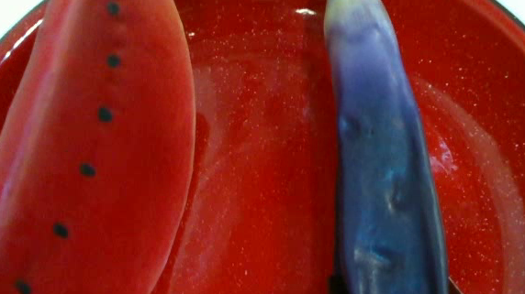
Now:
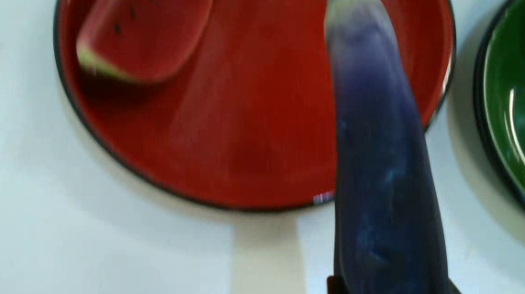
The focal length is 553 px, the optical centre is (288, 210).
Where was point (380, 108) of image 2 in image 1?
moved
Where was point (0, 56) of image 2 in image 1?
out of view
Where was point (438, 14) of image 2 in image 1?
out of view
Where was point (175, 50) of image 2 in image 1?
out of view
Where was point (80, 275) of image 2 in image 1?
out of view
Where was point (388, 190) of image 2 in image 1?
moved
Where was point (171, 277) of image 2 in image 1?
out of view
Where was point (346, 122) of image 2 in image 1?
moved
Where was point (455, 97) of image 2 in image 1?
out of view
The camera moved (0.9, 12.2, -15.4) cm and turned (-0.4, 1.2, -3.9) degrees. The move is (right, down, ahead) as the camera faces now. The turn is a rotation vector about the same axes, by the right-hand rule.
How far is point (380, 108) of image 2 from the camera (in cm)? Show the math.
Same point in image 1: it moved, so can't triangulate
Depth by eye ≈ 16.8 cm
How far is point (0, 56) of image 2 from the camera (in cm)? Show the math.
Same point in image 1: out of view, so can't triangulate
Depth by eye ≈ 36.3 cm
